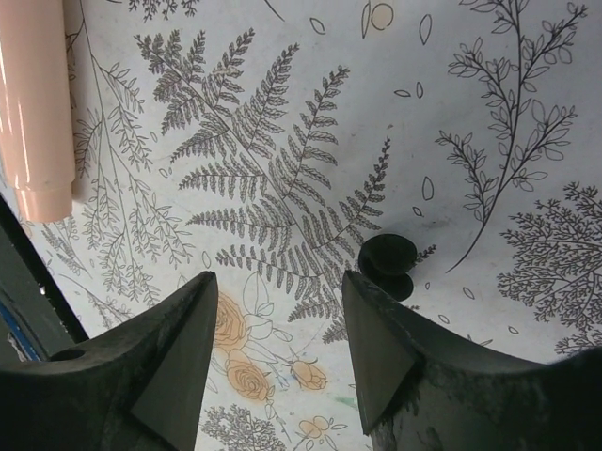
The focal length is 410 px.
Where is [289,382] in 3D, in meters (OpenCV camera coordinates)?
(-0.006, 0.082, 0.211)

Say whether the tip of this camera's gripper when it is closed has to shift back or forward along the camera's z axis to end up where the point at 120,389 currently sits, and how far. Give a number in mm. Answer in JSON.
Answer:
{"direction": "back", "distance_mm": 87}

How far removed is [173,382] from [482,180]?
0.113m

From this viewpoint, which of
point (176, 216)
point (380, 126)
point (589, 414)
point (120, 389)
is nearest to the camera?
point (589, 414)

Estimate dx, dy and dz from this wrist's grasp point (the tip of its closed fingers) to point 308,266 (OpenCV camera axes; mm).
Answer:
(11, -2, 28)

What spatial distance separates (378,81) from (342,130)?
2.1 cm

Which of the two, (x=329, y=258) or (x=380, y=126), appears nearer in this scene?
(x=380, y=126)

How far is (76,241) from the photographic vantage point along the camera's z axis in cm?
23.0

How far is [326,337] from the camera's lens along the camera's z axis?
190mm

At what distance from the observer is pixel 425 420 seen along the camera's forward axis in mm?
64

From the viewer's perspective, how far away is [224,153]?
17.1cm

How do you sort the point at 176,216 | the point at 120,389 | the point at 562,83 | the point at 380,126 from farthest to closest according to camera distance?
the point at 176,216 > the point at 380,126 > the point at 562,83 > the point at 120,389

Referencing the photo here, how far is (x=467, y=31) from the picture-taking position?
12.3cm

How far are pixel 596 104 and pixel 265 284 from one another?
0.453ft

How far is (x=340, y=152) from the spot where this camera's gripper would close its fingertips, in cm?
5.2

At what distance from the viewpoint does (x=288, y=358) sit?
0.670ft

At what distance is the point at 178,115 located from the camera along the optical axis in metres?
0.171

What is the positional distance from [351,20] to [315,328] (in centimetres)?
12.8

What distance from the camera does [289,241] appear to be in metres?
0.176

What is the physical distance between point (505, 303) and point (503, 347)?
20 mm

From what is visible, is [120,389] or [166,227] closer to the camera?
[120,389]

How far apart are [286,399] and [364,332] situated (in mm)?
126

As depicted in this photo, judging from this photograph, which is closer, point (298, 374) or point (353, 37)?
point (353, 37)

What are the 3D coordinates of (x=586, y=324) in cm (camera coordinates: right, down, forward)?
(9.9, 3.4, 14.4)

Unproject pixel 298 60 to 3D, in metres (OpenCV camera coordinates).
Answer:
(-0.001, -0.058, 0.144)

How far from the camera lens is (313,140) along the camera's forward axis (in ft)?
0.505

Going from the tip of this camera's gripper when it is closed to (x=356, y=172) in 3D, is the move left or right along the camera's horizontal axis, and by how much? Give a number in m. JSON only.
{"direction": "right", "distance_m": 0.028}
